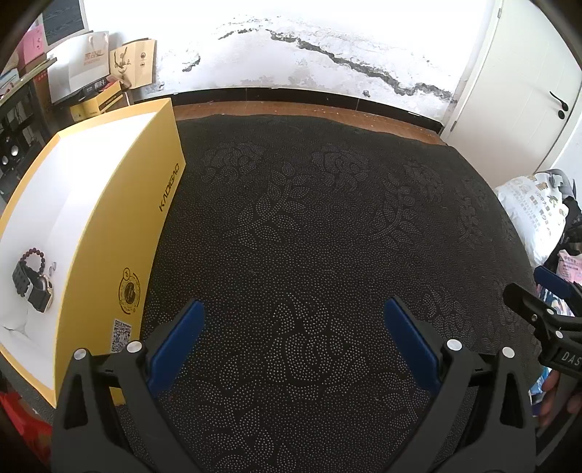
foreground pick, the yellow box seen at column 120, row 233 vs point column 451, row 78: yellow box seen at column 120, row 233
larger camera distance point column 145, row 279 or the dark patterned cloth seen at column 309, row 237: dark patterned cloth seen at column 309, row 237
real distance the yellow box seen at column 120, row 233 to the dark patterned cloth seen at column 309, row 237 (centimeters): 18.7
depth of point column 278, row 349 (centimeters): 17.7
